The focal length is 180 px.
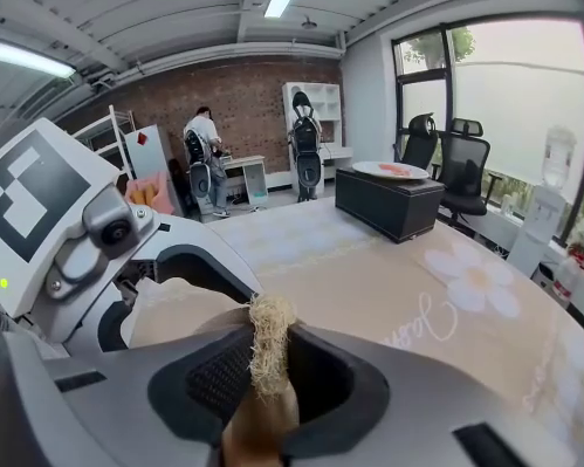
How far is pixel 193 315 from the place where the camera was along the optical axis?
189 mm

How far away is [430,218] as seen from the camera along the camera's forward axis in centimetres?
28.9

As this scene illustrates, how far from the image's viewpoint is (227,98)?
237.6 cm

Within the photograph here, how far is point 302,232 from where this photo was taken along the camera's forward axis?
338 millimetres

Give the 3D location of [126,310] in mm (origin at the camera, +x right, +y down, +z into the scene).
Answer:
(-103, 49, 78)

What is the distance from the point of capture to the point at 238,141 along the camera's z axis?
9.058ft

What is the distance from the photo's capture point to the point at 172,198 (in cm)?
225.9

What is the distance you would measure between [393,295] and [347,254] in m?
0.095

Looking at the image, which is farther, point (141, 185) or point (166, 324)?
point (141, 185)

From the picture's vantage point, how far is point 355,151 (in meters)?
3.112

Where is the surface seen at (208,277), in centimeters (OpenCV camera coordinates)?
(-6.9, 3.7, 13.5)

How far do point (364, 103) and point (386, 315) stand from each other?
3.476 metres

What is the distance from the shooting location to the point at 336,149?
9.690ft

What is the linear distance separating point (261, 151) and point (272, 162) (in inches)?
10.88

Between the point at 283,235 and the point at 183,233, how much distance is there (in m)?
0.228

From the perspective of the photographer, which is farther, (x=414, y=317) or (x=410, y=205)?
(x=410, y=205)

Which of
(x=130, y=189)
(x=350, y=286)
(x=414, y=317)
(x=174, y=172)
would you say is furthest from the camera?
(x=174, y=172)

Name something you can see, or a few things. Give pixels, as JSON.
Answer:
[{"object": "straw-coloured fibre scrubber", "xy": [272, 349]}]
